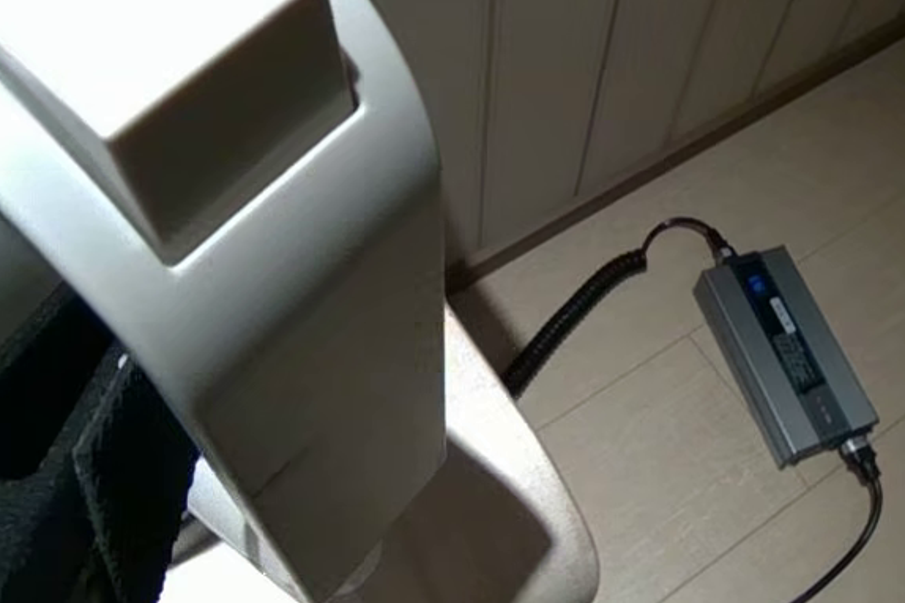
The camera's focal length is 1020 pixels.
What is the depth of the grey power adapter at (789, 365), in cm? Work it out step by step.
True size ~ 22.9 cm
Edge pixels: (732, 255), (832, 449)
Size in pixels = sqrt((832 - 732)**2 + (449 - 255)**2) = 218 px
Distance = focal length * true size / size in pixels = 1020 * 22.9 / 218 = 107.1 cm
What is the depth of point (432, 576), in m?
0.25
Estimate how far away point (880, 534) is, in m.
1.02
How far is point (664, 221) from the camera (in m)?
1.19
